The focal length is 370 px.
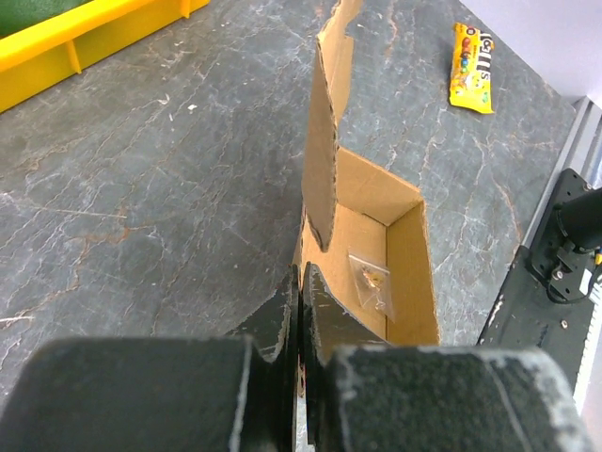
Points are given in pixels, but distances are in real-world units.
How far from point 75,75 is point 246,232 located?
0.648ft

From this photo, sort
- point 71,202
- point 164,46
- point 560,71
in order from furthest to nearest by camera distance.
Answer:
point 560,71
point 164,46
point 71,202

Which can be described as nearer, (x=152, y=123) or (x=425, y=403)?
(x=425, y=403)

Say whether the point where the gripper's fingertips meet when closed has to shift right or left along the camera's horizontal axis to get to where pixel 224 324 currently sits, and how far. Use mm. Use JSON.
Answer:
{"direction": "left", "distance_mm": 60}

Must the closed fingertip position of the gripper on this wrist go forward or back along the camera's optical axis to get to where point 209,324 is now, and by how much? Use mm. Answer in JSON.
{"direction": "forward", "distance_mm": 127}

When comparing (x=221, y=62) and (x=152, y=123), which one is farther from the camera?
(x=221, y=62)

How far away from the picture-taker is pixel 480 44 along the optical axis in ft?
1.592

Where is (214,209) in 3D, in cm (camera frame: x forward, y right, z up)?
(31.1, -7.8, 1.5)

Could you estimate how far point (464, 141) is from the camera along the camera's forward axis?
0.462m

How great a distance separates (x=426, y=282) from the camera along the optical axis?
29.1cm

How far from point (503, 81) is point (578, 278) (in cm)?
30.6

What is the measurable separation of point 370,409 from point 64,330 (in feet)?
0.901

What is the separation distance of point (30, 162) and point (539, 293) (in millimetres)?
501

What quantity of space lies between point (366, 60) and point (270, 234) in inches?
10.64

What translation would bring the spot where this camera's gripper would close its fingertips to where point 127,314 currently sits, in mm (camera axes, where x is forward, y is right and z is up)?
(110, -124, -42)

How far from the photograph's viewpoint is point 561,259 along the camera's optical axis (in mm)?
419

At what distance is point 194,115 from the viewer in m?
0.338

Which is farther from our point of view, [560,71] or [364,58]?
[560,71]

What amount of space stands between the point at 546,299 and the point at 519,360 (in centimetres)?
45.3

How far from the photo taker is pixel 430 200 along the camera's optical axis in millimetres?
404

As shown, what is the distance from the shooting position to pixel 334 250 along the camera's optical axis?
327mm

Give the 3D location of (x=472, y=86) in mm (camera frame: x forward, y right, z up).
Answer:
(482, 218, 185)

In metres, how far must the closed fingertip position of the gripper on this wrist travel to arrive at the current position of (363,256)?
0.196

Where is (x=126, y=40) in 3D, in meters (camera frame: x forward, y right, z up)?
(0.330, -0.163, 0.168)

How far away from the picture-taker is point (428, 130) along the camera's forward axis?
1.464 ft

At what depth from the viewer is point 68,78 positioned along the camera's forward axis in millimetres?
308

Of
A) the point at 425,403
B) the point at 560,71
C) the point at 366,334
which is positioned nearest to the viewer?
the point at 425,403
